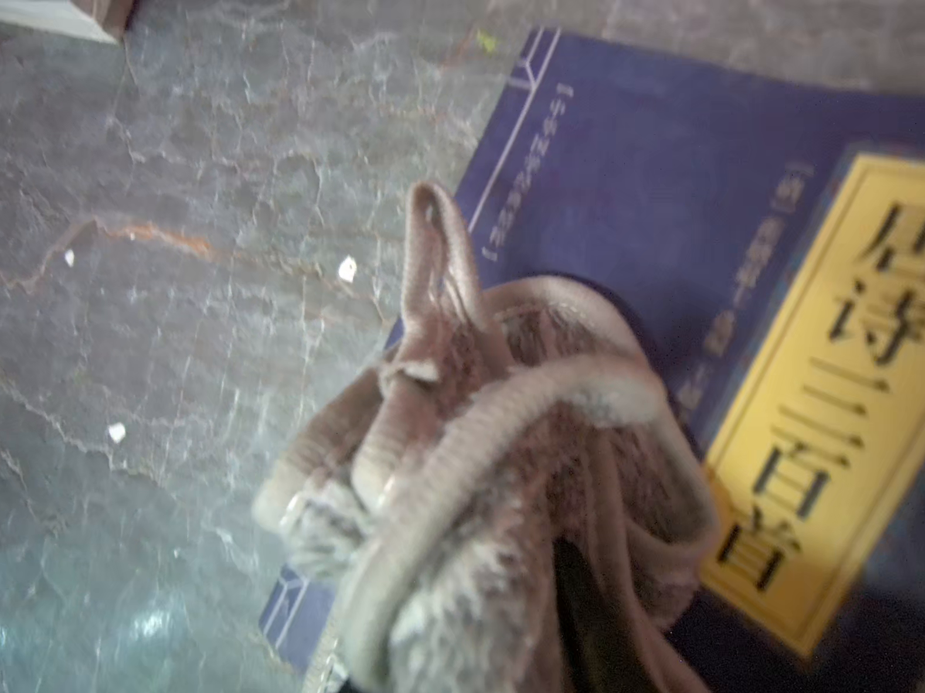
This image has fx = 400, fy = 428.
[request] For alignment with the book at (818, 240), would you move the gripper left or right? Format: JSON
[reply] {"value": "right"}
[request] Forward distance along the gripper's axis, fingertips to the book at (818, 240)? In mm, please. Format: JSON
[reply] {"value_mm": 26}
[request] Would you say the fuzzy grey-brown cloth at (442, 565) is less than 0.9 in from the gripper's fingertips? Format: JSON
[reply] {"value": false}
